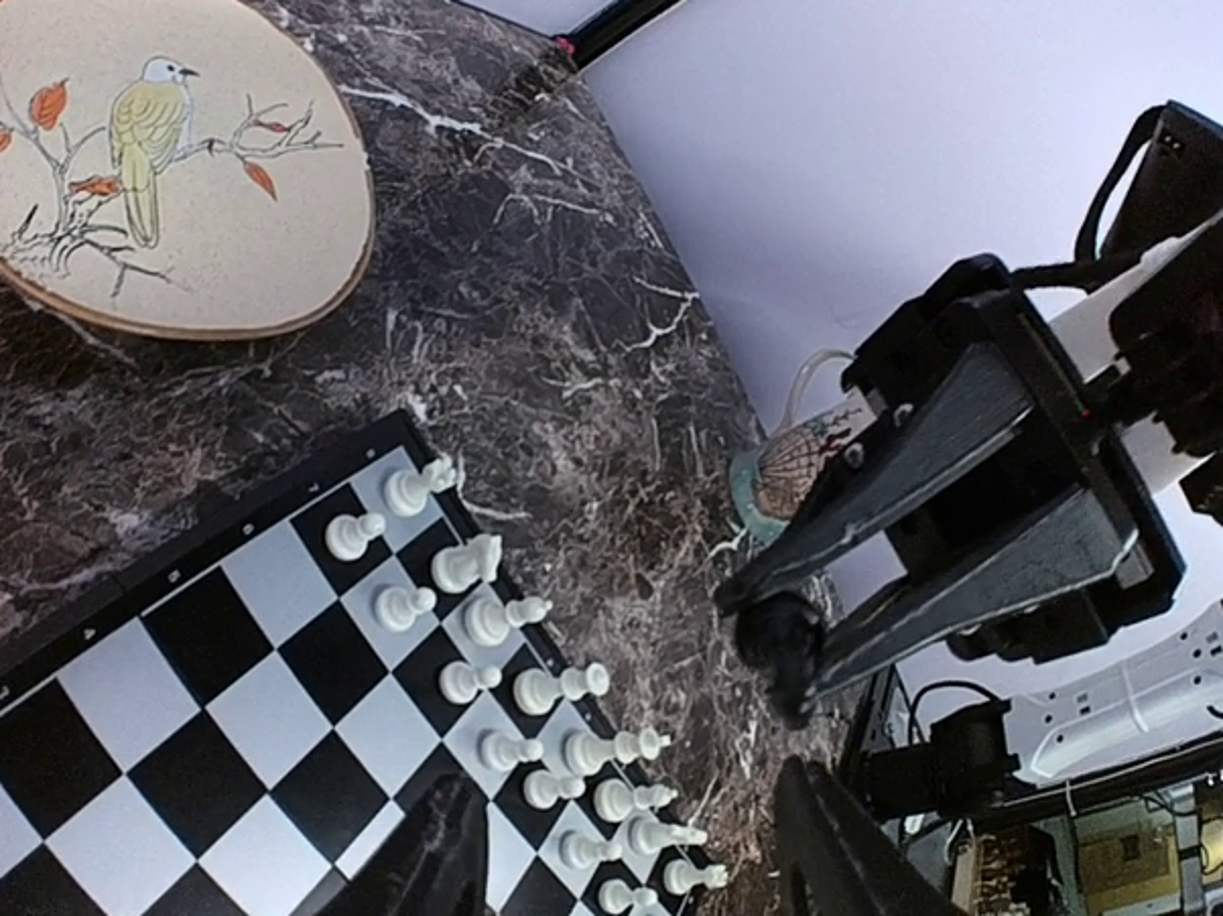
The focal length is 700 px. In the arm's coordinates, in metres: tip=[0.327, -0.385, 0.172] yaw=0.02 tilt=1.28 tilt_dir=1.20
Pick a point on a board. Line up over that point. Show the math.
Board: pixel (208, 748)
Spot straight below the gripper: (248, 811)
Error right in the image ≈ -0.016 m
Error up in the image ≈ 0.015 m
Image right, in the arm's axes = (cos(yaw), sin(yaw)) = (cos(0.02), sin(0.02)) = (1.000, 0.020)
Image up, in the arm's axes = (-sin(yaw), cos(yaw)) = (-0.020, 1.000)
Move = error right * image right + error up * image up = -0.016 * (1.000, 0.020) + 0.015 * (-0.020, 1.000) = (-0.016, 0.015) m
New position = tip + move = (0.327, -0.385) + (-0.016, 0.015) = (0.311, -0.370) m
Length of the move = sqrt((-0.016)^2 + 0.015^2) = 0.022 m
Lined up before the move (within 0.02 m)? 0.022 >= 0.02, so no
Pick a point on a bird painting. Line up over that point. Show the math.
Bird painting: pixel (153, 108)
Spot straight below the gripper: (248, 811)
Error right in the image ≈ -0.132 m
Error up in the image ≈ 0.229 m
Image right, in the arm's axes = (cos(yaw), sin(yaw)) = (cos(0.02), sin(0.02)) = (1.000, 0.020)
Image up, in the arm's axes = (-sin(yaw), cos(yaw)) = (-0.020, 1.000)
Move = error right * image right + error up * image up = -0.132 * (1.000, 0.020) + 0.229 * (-0.020, 1.000) = (-0.137, 0.226) m
New position = tip + move = (0.327, -0.385) + (-0.137, 0.226) = (0.190, -0.159) m
Length of the move = sqrt((-0.137)^2 + 0.226^2) = 0.264 m
Lined up before the move (within 0.02 m)? 0.264 >= 0.02, so no
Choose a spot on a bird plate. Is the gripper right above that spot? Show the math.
Bird plate: pixel (179, 183)
Spot straight below the gripper: (248, 811)
Error right in the image ≈ -0.101 m
Error up in the image ≈ 0.203 m
Image right, in the arm's axes = (cos(yaw), sin(yaw)) = (cos(0.02), sin(0.02)) = (1.000, 0.020)
Image up, in the arm's axes = (-sin(yaw), cos(yaw)) = (-0.020, 1.000)
Move = error right * image right + error up * image up = -0.101 * (1.000, 0.020) + 0.203 * (-0.020, 1.000) = (-0.105, 0.201) m
New position = tip + move = (0.327, -0.385) + (-0.105, 0.201) = (0.222, -0.184) m
Length of the move = sqrt((-0.105)^2 + 0.201^2) = 0.227 m
Lined up (within 0.02 m)? 0.227 >= 0.02, so no
